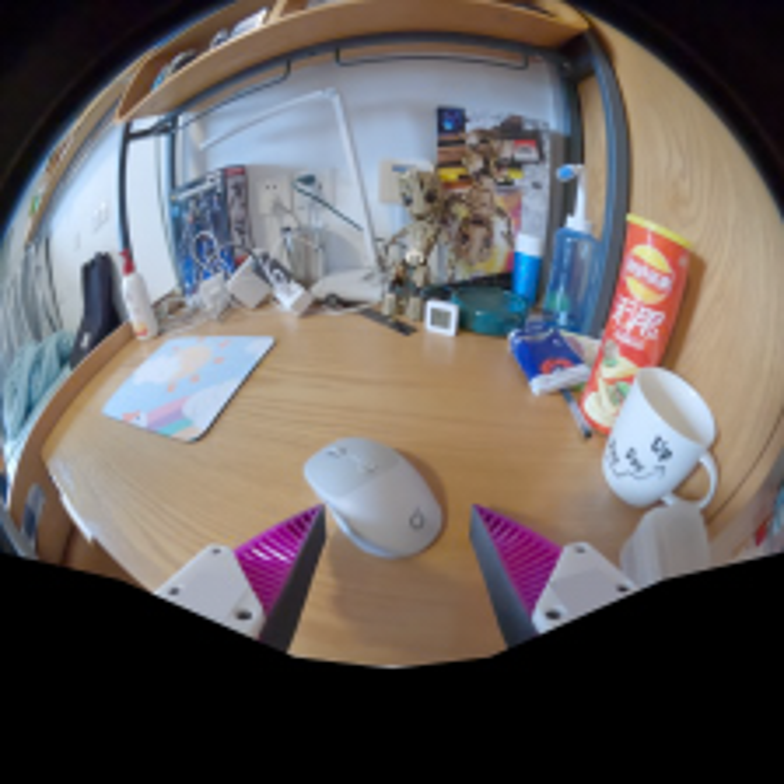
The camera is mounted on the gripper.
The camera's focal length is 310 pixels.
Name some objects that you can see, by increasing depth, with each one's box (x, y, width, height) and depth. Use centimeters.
1. white computer mouse: [304, 438, 137, 122], 17.9 cm
2. colorful mouse pad: [102, 336, 171, 105], 32.4 cm
3. blue snack packet: [508, 322, 84, 74], 32.5 cm
4. blue pump bottle: [542, 164, 60, 168], 37.0 cm
5. wooden figurine: [382, 172, 62, 146], 38.1 cm
6. teal glass ashtray: [452, 287, 76, 49], 40.1 cm
7. small white digital clock: [424, 301, 34, 35], 40.1 cm
8. blue cylindrical can: [511, 234, 31, 70], 41.8 cm

